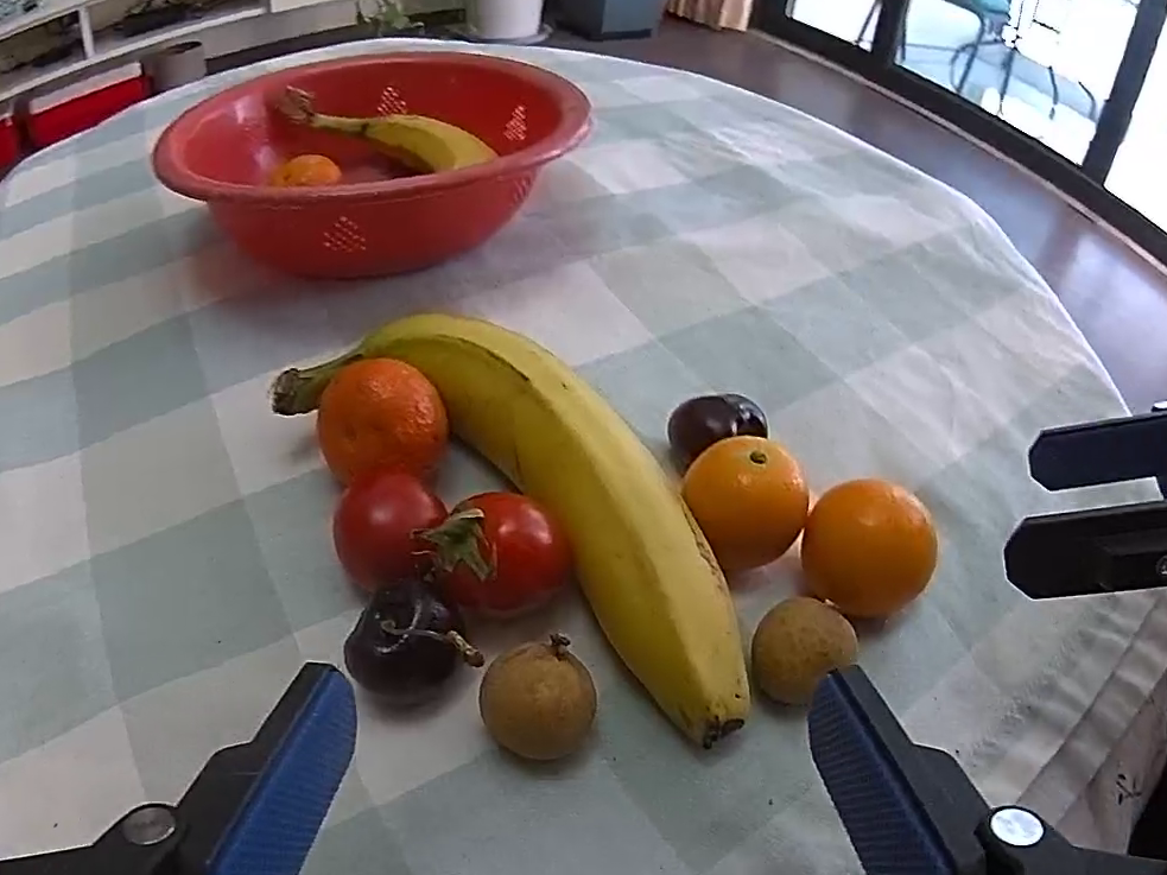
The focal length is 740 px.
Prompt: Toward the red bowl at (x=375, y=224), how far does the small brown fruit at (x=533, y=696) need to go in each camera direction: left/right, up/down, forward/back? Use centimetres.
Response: left 6.3cm, up 14.0cm, forward 9.0cm

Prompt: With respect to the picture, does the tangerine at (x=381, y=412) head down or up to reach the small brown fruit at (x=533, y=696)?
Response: down

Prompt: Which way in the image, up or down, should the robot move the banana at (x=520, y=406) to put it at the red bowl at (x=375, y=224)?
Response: up

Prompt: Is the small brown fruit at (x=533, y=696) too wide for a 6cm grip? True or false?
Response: false

